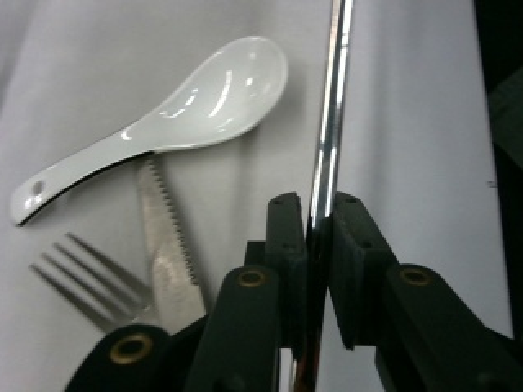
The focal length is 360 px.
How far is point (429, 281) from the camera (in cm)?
6.7
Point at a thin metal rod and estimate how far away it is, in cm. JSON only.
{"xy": [324, 211], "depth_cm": 9.5}
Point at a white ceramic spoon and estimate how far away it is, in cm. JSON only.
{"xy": [226, 97], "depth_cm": 15.8}
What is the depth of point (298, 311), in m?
0.077
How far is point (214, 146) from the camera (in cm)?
15.9
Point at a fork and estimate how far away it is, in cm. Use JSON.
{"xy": [123, 306], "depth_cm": 14.0}
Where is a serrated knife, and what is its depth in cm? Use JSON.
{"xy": [177, 293], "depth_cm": 13.6}
